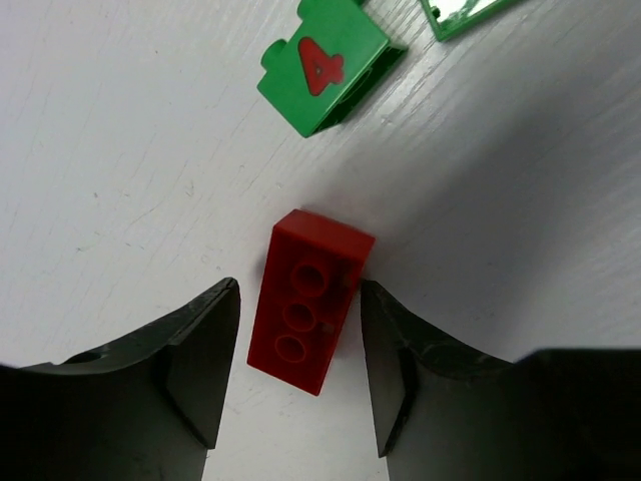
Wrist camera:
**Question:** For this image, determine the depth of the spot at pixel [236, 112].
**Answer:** about 0.142 meters

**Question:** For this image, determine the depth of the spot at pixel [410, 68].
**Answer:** about 0.117 meters

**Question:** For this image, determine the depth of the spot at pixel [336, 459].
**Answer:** about 0.197 meters

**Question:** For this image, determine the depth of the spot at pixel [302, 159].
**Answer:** about 0.140 meters

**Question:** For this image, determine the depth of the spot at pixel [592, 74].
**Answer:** about 0.103 meters

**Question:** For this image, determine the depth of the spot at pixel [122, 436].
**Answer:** about 0.062 meters

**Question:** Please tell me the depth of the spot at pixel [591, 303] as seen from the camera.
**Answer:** about 0.126 meters

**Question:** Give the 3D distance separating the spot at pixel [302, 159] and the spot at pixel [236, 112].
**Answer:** about 0.030 meters

